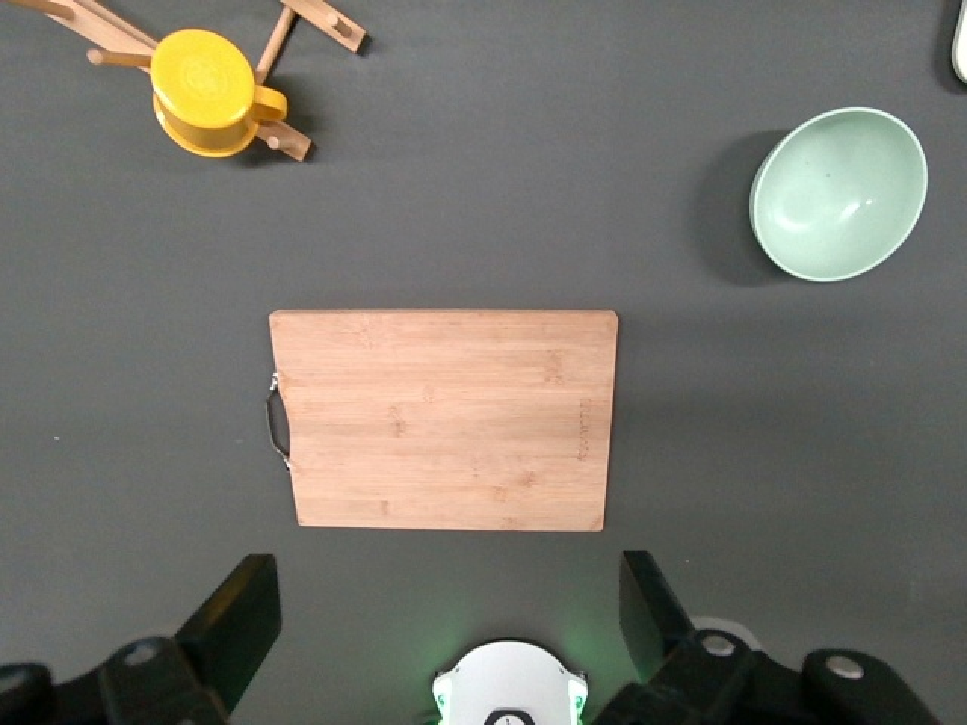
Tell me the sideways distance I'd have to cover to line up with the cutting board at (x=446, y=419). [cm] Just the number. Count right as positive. -3.2
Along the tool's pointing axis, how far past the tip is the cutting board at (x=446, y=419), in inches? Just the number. 16.6
